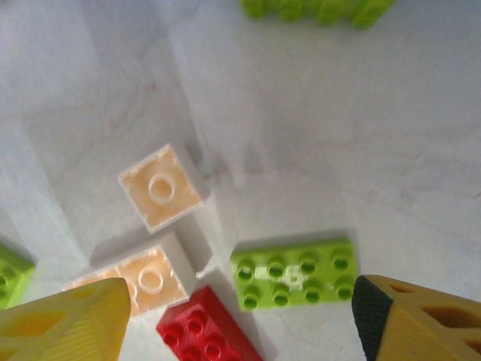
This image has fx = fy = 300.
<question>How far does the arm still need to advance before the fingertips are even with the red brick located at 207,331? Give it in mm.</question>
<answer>About 37 millimeters.</answer>
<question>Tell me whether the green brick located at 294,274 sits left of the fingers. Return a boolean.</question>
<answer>False</answer>
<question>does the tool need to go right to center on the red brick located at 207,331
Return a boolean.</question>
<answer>False</answer>
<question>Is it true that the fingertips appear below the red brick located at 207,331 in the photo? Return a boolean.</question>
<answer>False.</answer>
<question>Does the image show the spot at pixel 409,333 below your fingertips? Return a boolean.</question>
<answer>True.</answer>
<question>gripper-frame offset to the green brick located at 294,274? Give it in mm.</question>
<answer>Right by 28 millimeters / down by 38 millimeters / forward by 48 millimeters.</answer>
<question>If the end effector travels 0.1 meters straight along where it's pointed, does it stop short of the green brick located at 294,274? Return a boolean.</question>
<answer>False</answer>
